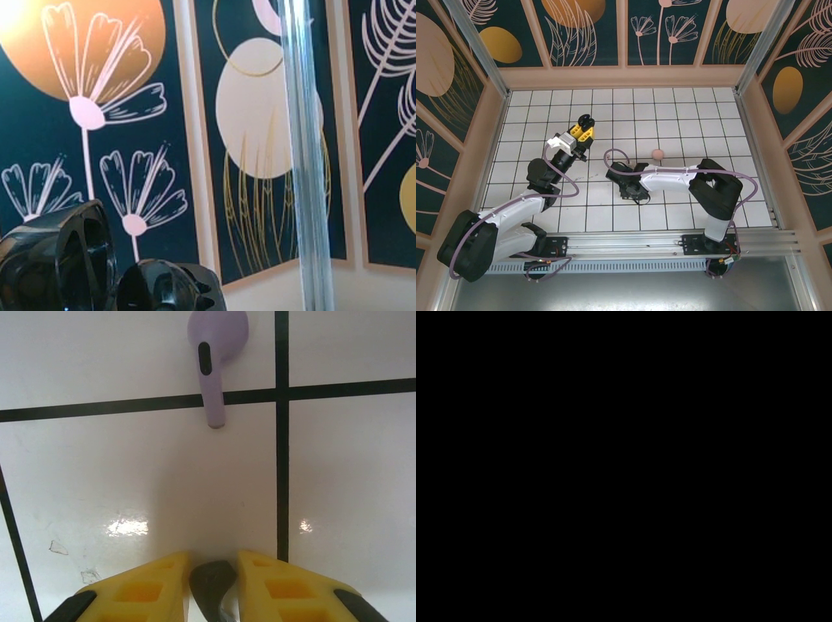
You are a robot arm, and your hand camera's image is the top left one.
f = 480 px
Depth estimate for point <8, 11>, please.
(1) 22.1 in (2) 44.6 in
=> (1) 22.1 in
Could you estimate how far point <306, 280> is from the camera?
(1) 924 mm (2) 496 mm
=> (1) 924 mm
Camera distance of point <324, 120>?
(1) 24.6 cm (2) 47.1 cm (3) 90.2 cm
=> (3) 90.2 cm
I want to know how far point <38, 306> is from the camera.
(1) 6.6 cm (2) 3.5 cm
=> (1) 6.6 cm
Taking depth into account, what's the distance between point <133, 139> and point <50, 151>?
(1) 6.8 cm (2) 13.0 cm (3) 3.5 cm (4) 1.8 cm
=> (2) 13.0 cm
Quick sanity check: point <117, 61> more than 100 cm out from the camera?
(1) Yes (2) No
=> (2) No
